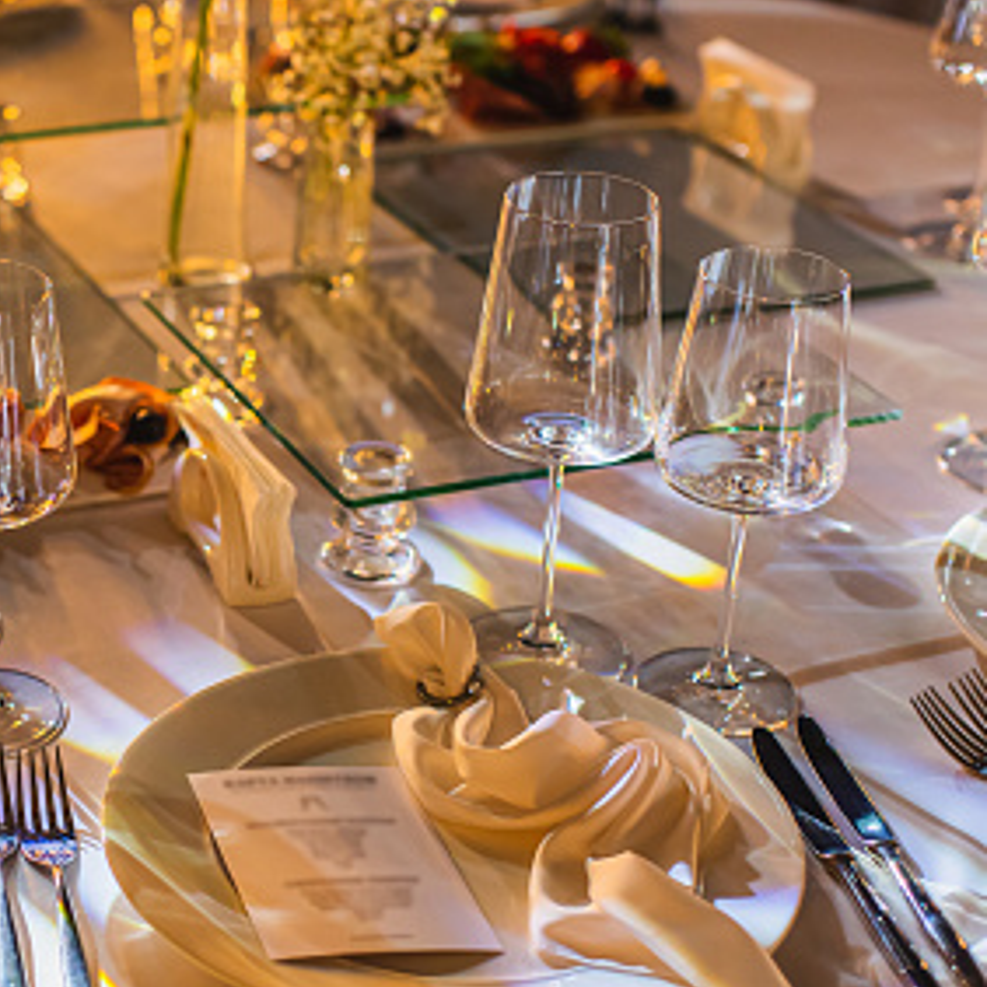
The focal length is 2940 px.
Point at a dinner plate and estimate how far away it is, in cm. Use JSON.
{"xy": [498, 887], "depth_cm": 116.7}
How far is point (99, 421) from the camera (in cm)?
147.5
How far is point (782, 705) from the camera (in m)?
1.30
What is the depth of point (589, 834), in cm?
116.1
